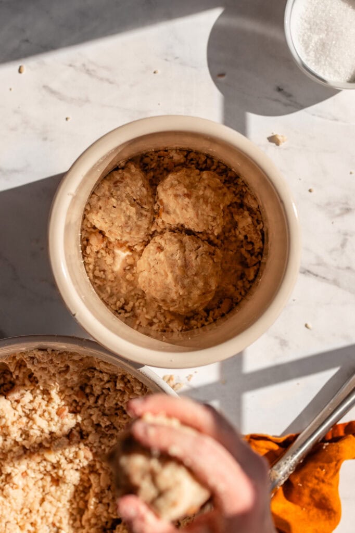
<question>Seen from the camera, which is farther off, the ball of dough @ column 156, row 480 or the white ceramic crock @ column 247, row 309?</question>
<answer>The white ceramic crock.</answer>
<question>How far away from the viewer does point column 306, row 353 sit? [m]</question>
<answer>Approx. 0.864 metres.</answer>
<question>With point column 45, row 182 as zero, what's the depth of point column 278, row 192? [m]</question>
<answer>Approx. -0.116 metres.</answer>
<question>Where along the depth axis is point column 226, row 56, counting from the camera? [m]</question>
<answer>Approx. 0.849 metres.</answer>
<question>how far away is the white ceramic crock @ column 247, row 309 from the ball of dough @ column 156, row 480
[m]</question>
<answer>Approx. 0.201 metres.</answer>
